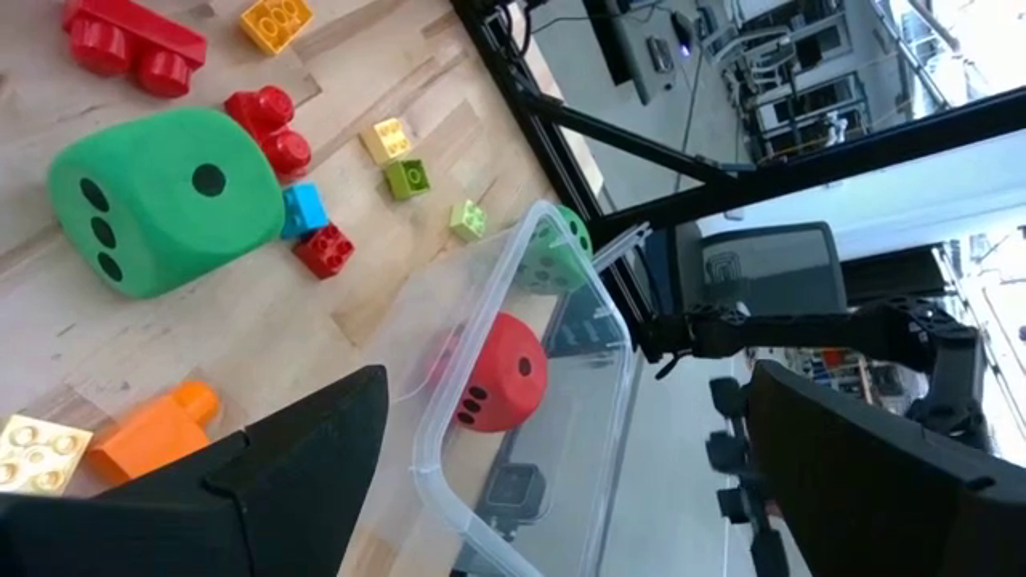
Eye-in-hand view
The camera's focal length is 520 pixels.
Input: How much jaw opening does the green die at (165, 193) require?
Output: approx. 10.3 cm
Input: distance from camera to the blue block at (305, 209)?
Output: approx. 36.1 cm
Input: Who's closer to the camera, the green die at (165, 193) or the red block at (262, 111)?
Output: the green die
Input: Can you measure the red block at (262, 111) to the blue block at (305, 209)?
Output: approx. 7.1 cm
